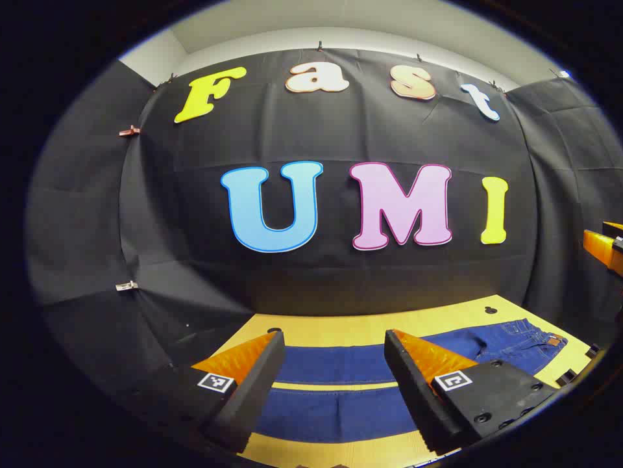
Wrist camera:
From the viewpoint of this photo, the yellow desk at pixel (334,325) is 690 millimetres away.
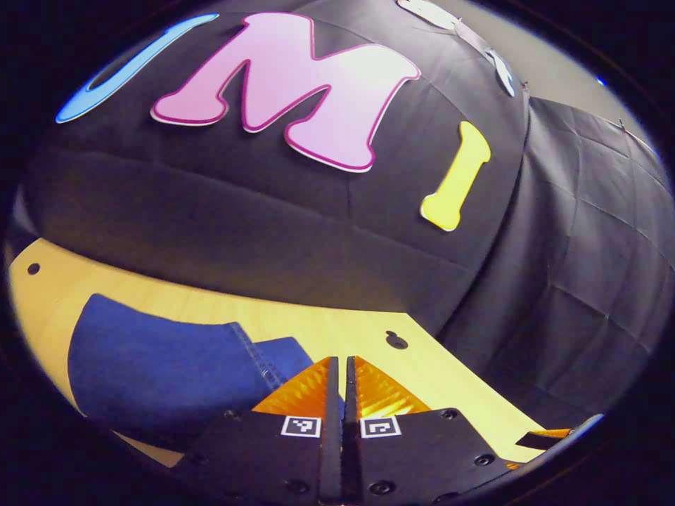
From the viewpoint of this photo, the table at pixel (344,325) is 470 millimetres away.
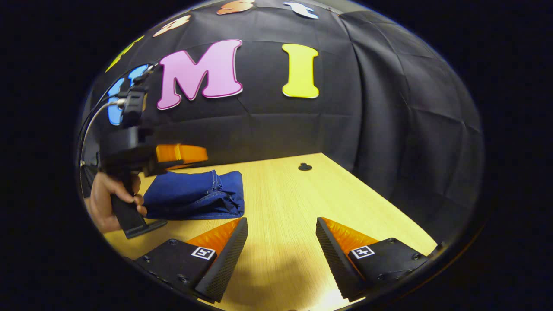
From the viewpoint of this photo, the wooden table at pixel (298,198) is 343 millimetres away.
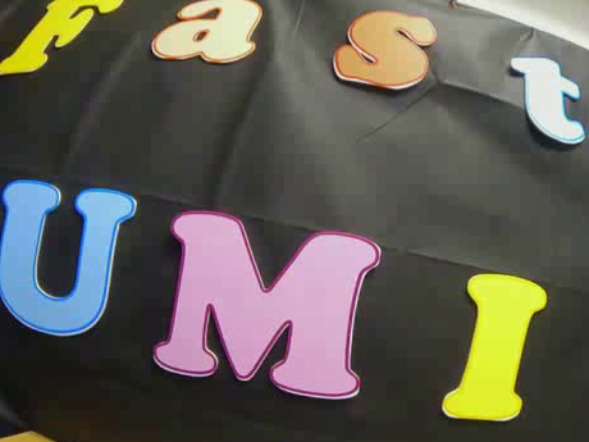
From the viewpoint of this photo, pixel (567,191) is 685 millimetres away.
